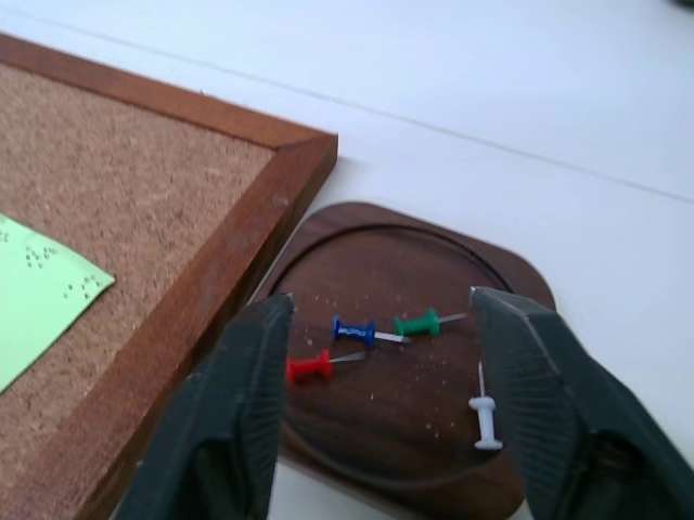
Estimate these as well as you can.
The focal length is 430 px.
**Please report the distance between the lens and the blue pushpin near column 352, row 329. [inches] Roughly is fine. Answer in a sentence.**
The z-distance from the camera to the blue pushpin near column 352, row 329 is 5 in.

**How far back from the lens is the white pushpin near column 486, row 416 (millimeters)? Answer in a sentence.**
Relative to the camera, the white pushpin near column 486, row 416 sits at a depth of 116 mm.

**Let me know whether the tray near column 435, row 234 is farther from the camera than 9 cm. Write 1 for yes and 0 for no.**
1

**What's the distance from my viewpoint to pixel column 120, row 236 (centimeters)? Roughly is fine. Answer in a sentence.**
Pixel column 120, row 236 is at a depth of 15 cm.

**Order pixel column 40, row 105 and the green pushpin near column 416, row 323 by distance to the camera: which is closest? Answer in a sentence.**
Looking at pixel column 40, row 105 and the green pushpin near column 416, row 323, what sits nearer the lens is the green pushpin near column 416, row 323.

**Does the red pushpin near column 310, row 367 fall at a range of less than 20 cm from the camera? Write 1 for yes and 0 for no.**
1

